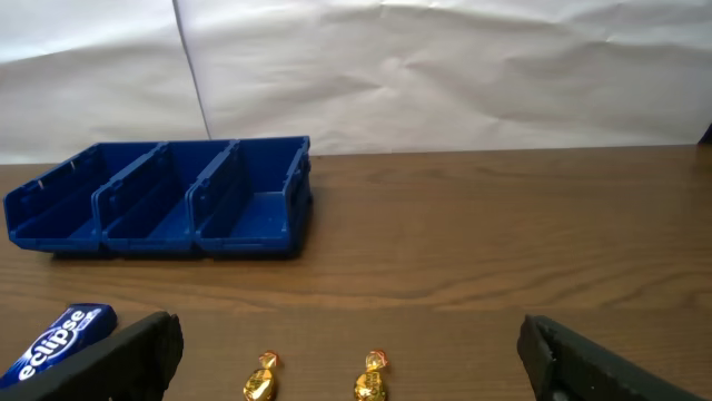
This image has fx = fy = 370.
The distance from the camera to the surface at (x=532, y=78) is 0.539 m.
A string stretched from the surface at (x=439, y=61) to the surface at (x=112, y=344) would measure 0.543 m.
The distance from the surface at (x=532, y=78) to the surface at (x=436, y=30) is 0.162 m.
